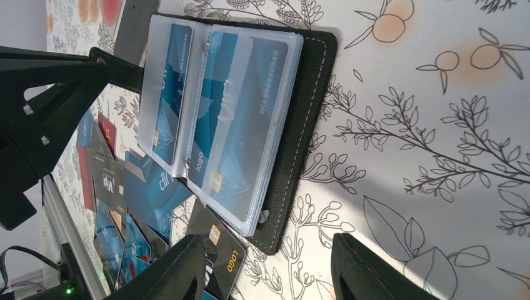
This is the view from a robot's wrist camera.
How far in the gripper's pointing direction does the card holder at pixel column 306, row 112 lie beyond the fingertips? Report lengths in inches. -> 1.4 in forward.
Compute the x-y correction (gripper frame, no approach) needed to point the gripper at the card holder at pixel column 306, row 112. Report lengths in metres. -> It's 0.014 m to the right and 0.039 m up in the gripper's frame.
